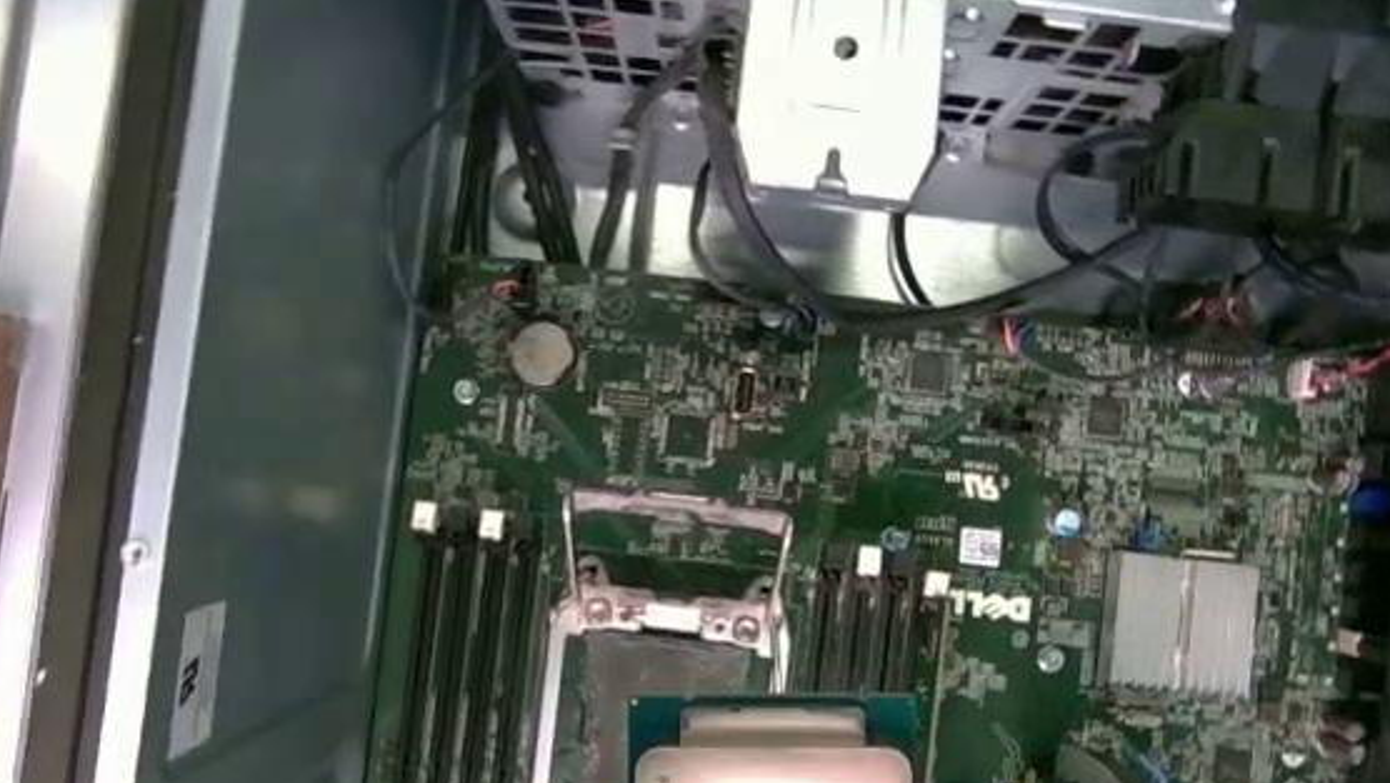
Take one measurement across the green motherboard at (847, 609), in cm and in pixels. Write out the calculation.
Actual span: about 30.0 cm
Endpoints: (392, 600), (1336, 620)
Span in pixels = sqrt((1336 - 392)^2 + (620 - 600)^2) = 944 px
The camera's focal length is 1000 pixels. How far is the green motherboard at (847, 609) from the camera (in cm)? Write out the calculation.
Distance from the camera = focal length * actual span / span in pixels = 1000 * 30.0 / 944 = 31.8 cm
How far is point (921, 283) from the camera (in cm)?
33.2
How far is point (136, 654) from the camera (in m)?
0.166
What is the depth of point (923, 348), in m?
0.319
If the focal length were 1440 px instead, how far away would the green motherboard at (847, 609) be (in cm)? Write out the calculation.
Distance from the camera = focal length * actual span / span in pixels = 1440 * 30.0 / 944 = 45.8 cm
